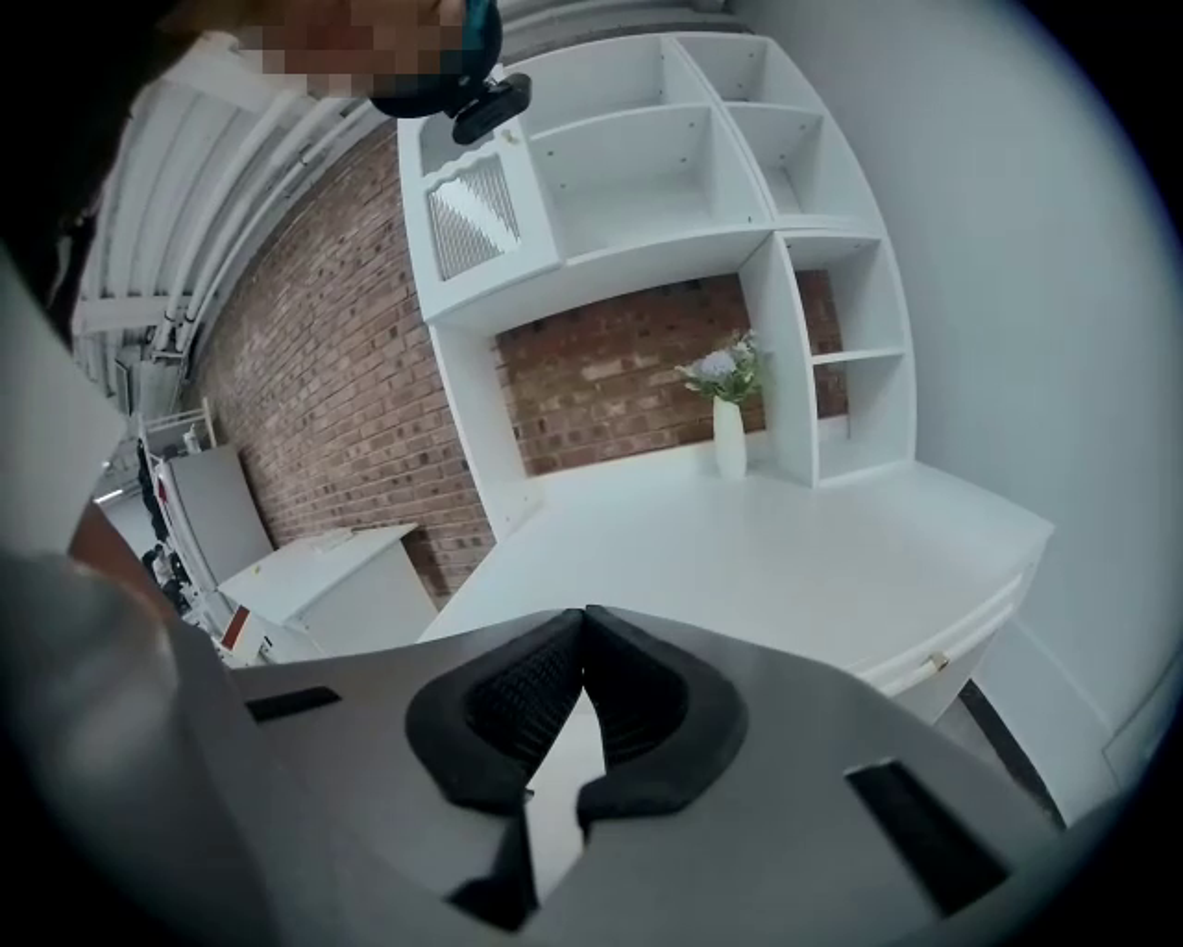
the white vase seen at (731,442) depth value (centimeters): 61
